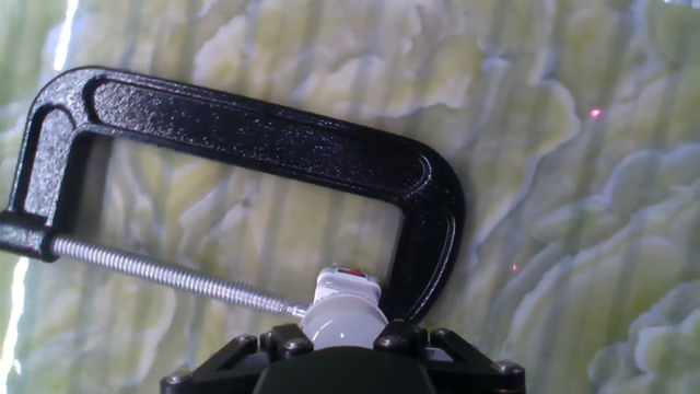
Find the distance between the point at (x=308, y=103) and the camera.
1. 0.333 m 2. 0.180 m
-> 1. 0.333 m
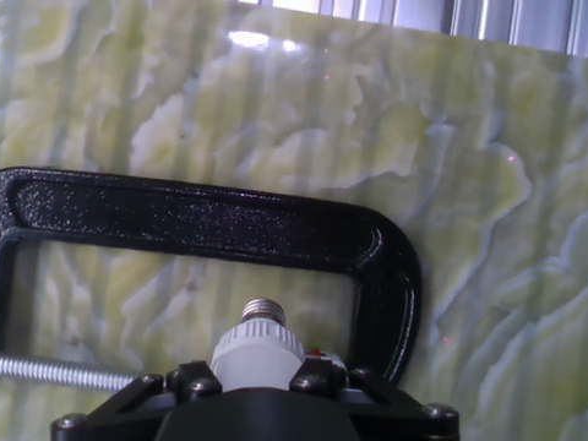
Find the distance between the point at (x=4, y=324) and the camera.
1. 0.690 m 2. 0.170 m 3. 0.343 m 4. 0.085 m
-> 3. 0.343 m
